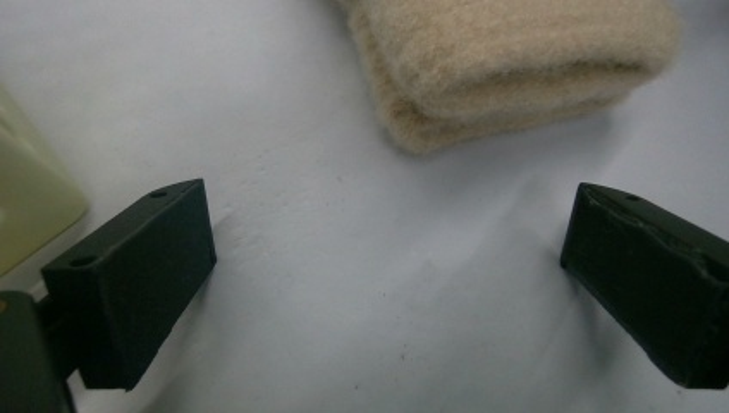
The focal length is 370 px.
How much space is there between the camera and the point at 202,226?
83 mm

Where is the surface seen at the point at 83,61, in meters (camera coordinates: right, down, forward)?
(-0.093, -0.048, 0.122)

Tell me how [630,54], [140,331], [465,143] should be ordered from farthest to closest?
[465,143]
[630,54]
[140,331]

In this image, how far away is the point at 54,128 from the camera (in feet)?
0.366

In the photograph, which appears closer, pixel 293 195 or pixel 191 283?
pixel 191 283

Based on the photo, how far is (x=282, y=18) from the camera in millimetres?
133

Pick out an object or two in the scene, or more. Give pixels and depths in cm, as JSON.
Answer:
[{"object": "beige cuff", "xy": [518, 71], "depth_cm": 8.6}]

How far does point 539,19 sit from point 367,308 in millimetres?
78

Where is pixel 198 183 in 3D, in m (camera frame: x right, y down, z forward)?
(-0.037, -0.005, 0.083)

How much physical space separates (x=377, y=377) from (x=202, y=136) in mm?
84

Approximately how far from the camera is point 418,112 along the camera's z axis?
0.323 feet

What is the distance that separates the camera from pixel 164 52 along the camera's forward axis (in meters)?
0.125

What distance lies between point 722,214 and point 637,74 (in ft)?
0.168

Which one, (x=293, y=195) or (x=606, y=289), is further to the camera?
(x=293, y=195)

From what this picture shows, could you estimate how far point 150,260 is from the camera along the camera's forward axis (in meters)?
0.066

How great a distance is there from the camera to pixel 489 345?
0.090m

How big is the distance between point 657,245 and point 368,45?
0.274 feet

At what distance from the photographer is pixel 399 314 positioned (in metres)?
0.093
